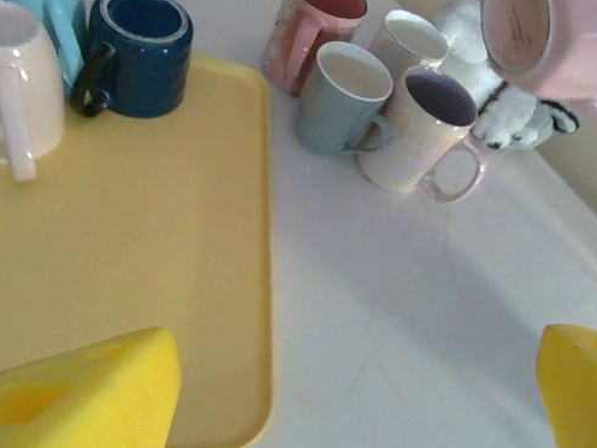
Q: If I slice the image with a vertical cut through the gripper, which piece, left or right, would not contain the pink mug at pixel column 297, row 36?
A: right
Q: If the image is cropped to the columns between its right edge and the white mug at pixel column 15, row 90's center, is the pink mug at pixel column 297, row 36's center inside the crop?
A: yes
Q: Which image half, left or right, should the arm drop a lid in so it is on the other side from the white mug at pixel column 15, row 90?
A: right
Q: Suppose both were swapped for identical balls at the same spots. Which ball would appear larger, the pink mug at pixel column 297, row 36 or the white mug at pixel column 15, row 90?
A: the white mug
Q: If the gripper always grabs whichever remaining object is closest to the camera, would it grab the pink mug at pixel column 297, row 36 later than the white mug at pixel column 15, row 90?
A: yes
